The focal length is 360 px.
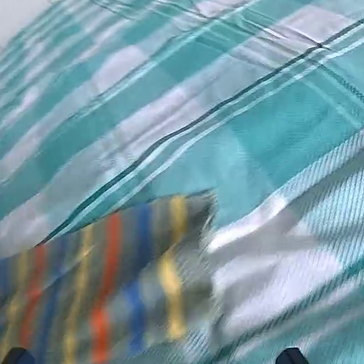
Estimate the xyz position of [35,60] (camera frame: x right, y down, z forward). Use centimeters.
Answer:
(-33.8, -30.6, 76.7)

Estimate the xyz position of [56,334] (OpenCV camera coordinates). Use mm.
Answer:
(-91, 108, 227)

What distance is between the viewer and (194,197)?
0.241 metres

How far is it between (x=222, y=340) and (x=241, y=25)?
0.325 m

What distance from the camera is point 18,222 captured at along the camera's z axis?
33.9cm

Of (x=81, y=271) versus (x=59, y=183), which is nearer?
(x=81, y=271)

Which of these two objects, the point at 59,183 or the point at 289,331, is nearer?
the point at 289,331

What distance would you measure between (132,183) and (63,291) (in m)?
0.100

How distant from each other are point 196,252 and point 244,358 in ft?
0.241

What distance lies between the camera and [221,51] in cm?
34.5

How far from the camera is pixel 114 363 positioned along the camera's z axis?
7.51 inches

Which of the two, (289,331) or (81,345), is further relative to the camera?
(81,345)

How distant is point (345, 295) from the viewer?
0.158 m

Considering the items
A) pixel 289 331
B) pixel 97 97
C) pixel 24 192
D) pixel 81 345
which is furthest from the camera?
pixel 97 97

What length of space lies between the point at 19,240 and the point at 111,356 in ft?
0.589

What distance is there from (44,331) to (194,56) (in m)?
0.301

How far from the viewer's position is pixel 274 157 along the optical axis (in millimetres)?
231

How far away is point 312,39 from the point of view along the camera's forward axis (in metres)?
0.290

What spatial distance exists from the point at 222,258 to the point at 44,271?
159mm

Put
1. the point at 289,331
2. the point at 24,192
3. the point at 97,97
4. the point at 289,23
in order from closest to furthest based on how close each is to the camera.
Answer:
the point at 289,331 → the point at 289,23 → the point at 24,192 → the point at 97,97

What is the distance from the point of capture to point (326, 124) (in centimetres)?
22.8

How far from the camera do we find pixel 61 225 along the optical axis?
11.69 inches

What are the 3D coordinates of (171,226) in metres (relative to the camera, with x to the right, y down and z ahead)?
(-0.007, 0.030, 0.235)
